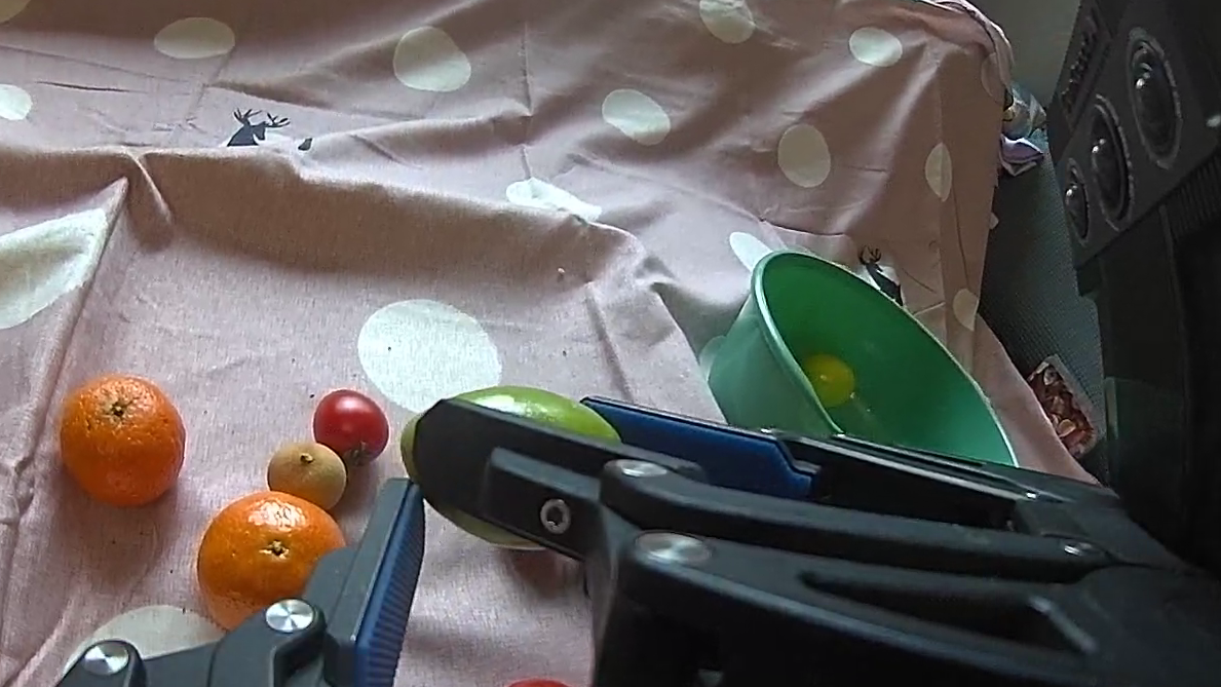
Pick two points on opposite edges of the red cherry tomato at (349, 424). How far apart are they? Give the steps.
Physical span: about 2.9 cm
Edges: (321, 400), (381, 451)
Apparent span = sqrt((381 - 321)^2 + (451 - 400)^2) = 79 px
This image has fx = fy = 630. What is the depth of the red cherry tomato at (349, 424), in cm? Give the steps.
Distance = focal length * physical span / apparent span = 630 * 2.9 / 79 = 23.1 cm
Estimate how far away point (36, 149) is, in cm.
23.1
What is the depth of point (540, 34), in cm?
53.6
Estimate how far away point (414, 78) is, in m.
0.46
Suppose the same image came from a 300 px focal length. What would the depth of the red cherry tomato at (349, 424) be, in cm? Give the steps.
Distance = focal length * physical span / apparent span = 300 * 2.9 / 79 = 11.0 cm
